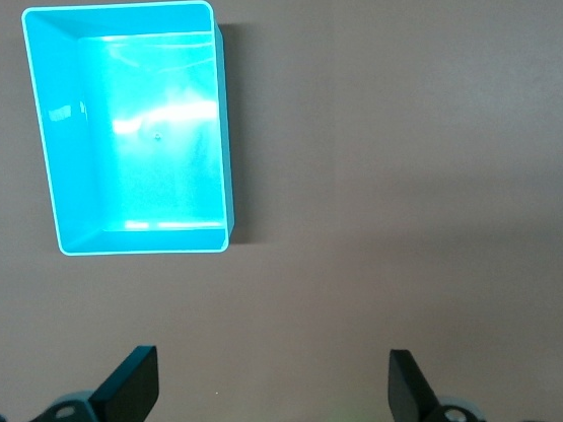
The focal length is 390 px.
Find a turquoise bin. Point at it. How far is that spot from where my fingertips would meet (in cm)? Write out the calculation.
Where the fingertips would meet: at (273, 372), depth: about 16.4 cm
Turquoise bin: at (129, 76), depth: about 59.6 cm
Ahead = object depth - fingertip depth = 59.6 - 16.4 = 43.2 cm
Right of the fingertips: about -24.8 cm
Down from the fingertips: about -28.7 cm
Total distance = sqrt(ahead^2 + right^2 + down^2) = sqrt(43.2^2 + (-24.8)^2 + (-28.7)^2) = 57.5 cm
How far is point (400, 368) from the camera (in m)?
0.135
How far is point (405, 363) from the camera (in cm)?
13.6
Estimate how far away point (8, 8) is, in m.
0.578
